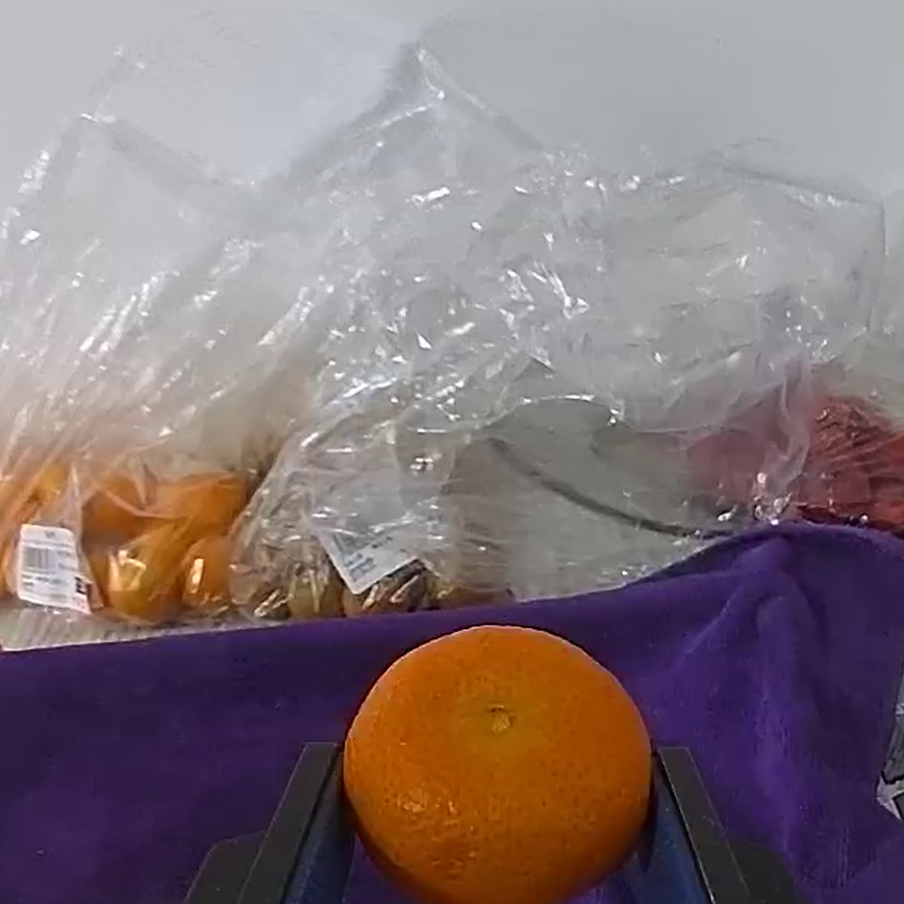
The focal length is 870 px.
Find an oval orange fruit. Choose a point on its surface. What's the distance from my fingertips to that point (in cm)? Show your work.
Where the fingertips would meet: at (504, 788), depth ≈ 12.9 cm
Oval orange fruit: at (499, 756), depth ≈ 10.1 cm
Ahead = object depth − fingertip depth = 10.1 − 12.9 = -2.8 cm
Right of the fingertips ≈ -0.1 cm
Down from the fingertips ≈ -1.2 cm
Distance = √(ahead² + right² + down²) = √((-2.8)² + (-0.1)² + (-1.2)²) = 3.0 cm
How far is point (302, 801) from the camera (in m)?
0.097
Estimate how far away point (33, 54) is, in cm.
30.5
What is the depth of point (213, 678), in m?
0.298
